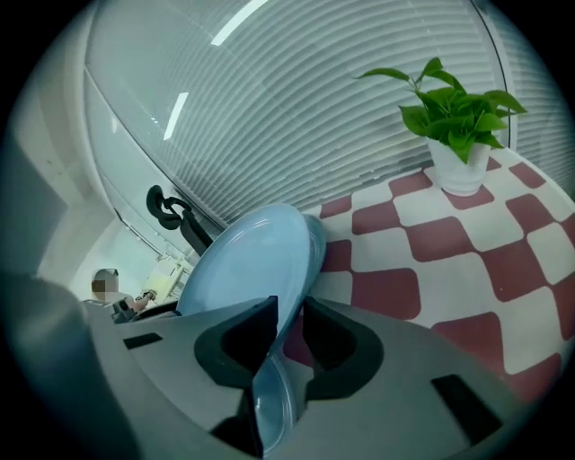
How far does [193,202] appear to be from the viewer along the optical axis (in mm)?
553

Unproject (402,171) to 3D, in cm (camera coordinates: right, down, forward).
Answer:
(27.0, -14.1, 25.6)

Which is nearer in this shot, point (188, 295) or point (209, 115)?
point (188, 295)

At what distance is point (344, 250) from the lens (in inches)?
8.97

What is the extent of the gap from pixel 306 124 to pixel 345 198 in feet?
0.67

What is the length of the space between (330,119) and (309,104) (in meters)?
0.06

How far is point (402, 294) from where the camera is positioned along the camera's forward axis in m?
0.12

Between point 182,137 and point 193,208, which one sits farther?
point 193,208

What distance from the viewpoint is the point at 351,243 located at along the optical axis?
0.743ft

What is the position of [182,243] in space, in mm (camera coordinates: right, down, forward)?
(-995, 133, 1069)

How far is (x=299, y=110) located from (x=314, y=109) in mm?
34

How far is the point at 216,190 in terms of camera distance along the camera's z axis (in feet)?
1.63

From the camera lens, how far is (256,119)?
279 mm

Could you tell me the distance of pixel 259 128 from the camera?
0.974 feet

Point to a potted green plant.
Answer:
(458, 125)

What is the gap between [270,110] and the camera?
25.7 centimetres

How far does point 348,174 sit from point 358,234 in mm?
183

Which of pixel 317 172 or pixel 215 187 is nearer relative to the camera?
pixel 317 172
